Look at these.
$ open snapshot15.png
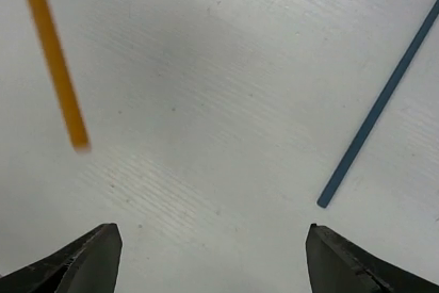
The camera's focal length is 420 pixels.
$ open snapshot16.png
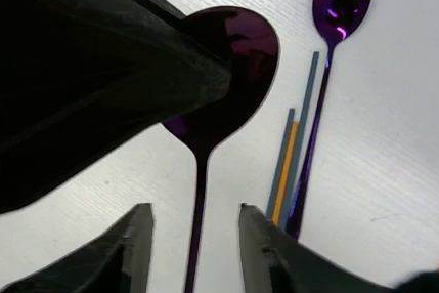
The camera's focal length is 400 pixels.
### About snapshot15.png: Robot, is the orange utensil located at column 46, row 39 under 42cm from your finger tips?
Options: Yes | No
Yes

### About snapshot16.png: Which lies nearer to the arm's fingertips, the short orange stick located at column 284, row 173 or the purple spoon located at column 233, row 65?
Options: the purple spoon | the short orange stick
the purple spoon

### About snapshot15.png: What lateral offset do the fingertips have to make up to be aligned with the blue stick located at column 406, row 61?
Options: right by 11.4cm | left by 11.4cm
right by 11.4cm

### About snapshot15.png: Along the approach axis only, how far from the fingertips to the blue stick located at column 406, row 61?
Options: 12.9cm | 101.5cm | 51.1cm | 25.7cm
12.9cm

